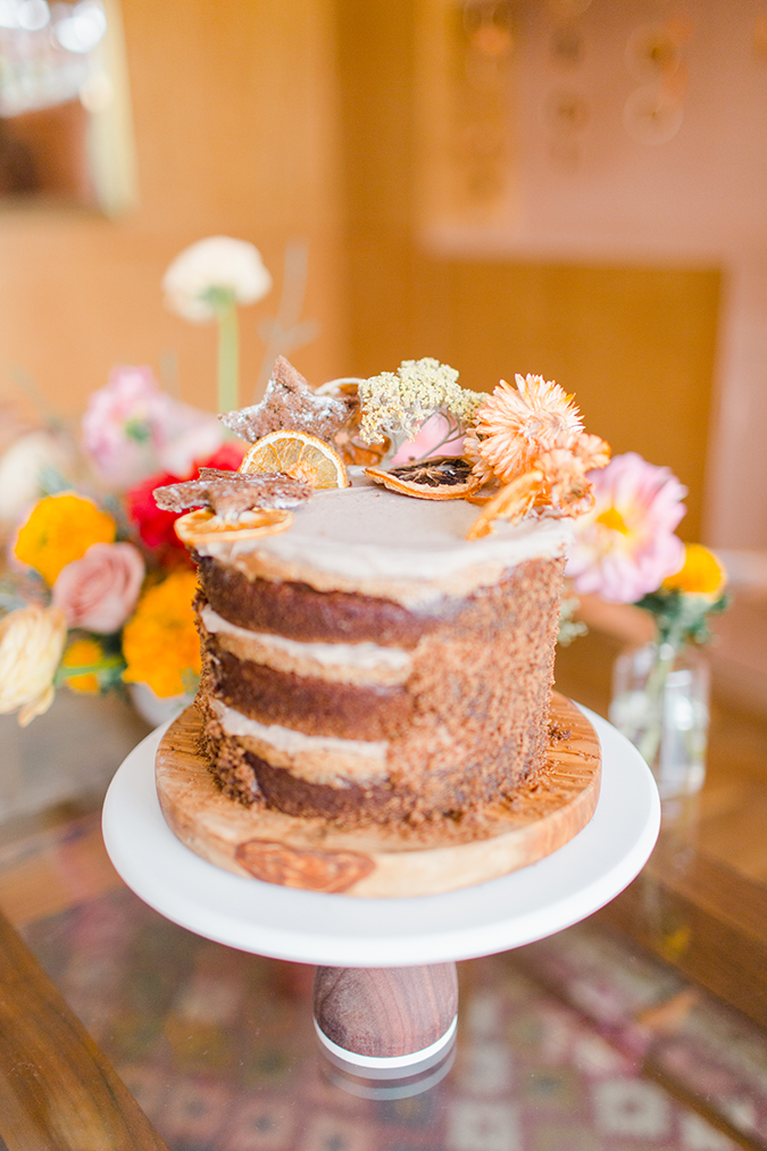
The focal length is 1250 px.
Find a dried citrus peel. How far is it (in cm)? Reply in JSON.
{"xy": [231, 528], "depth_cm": 55.2}
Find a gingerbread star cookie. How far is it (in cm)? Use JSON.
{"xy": [290, 409], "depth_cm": 63.8}
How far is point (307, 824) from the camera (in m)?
0.56
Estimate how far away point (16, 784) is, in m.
0.85
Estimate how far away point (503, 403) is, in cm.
57.8
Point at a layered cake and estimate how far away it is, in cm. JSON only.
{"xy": [378, 609], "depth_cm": 53.0}
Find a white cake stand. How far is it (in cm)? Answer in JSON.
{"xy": [384, 919], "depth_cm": 52.6}
